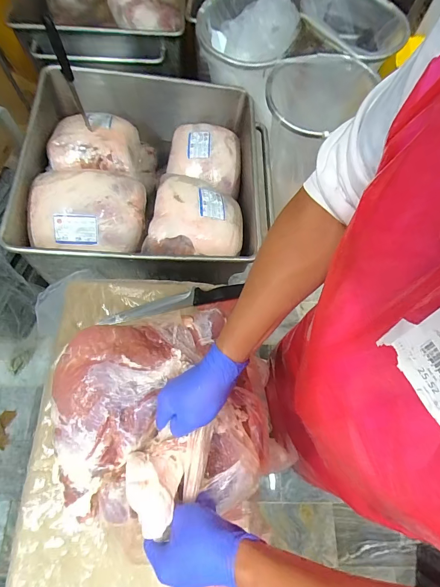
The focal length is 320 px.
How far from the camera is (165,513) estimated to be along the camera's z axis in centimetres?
37.9

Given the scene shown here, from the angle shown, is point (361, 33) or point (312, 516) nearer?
point (361, 33)

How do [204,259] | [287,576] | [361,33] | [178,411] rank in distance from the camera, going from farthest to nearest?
[361,33] > [204,259] > [178,411] > [287,576]

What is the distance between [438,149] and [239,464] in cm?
44.4

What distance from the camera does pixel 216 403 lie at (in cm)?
41.0

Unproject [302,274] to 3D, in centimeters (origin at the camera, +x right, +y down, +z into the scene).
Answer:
(9.5, -2.2, 37.1)

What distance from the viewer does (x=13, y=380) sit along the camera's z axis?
1.279m

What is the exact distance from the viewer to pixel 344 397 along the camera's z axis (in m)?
0.300

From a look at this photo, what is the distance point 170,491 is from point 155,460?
46mm

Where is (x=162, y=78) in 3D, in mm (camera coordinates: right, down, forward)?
(-175, -662, 991)

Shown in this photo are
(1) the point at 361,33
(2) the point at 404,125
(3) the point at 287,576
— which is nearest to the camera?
(2) the point at 404,125

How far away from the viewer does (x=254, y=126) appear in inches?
42.28

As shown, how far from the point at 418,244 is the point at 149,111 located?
113.1 centimetres

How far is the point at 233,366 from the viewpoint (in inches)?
15.88

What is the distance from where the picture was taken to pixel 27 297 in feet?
3.988

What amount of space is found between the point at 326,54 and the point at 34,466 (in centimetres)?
122.9

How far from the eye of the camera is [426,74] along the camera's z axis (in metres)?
0.188

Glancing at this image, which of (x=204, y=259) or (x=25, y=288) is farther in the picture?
(x=25, y=288)

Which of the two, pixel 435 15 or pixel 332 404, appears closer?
pixel 332 404

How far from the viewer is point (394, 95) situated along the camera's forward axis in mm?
257

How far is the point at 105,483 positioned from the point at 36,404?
1058 mm

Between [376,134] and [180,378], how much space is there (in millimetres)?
348

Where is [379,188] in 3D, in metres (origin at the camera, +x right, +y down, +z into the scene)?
(0.109, -0.071, 0.219)
